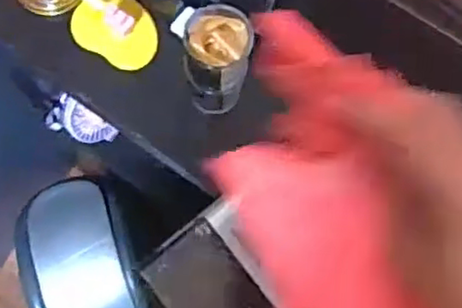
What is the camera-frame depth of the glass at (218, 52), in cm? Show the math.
Edge pixels: (218, 4), (218, 114)
Actual span across the line of sight ≈ 8.8 cm
Span in pixels = 114 - 4 = 110 px
Focal length ≈ 630 px
Depth = focal length * actual span / span in pixels = 630 * 8.8 / 110 = 50.4 cm
